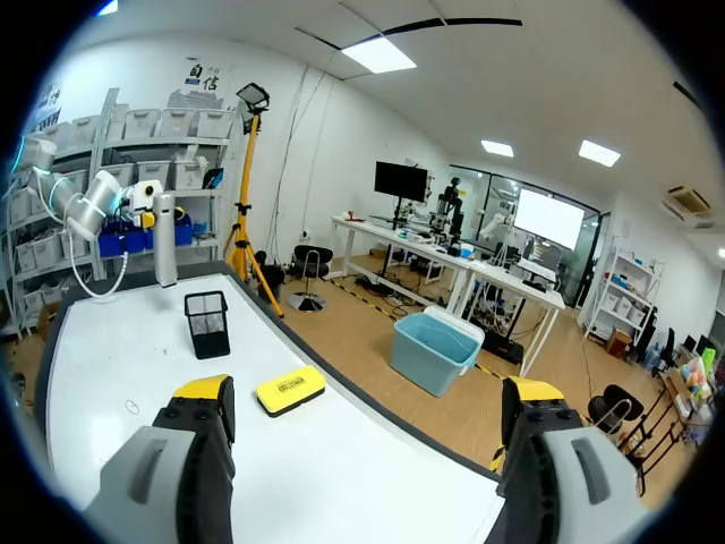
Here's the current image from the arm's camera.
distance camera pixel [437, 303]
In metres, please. Approximately 2.7 m.
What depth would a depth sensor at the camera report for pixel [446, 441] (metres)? Roughly 1.0 m from the viewpoint.
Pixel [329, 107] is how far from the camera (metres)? Pixel [329, 107] sits about 2.5 m away.
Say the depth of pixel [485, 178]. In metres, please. I'd say 5.0 m.
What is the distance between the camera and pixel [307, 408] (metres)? Around 0.3 m.
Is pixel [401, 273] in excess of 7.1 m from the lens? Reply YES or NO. NO
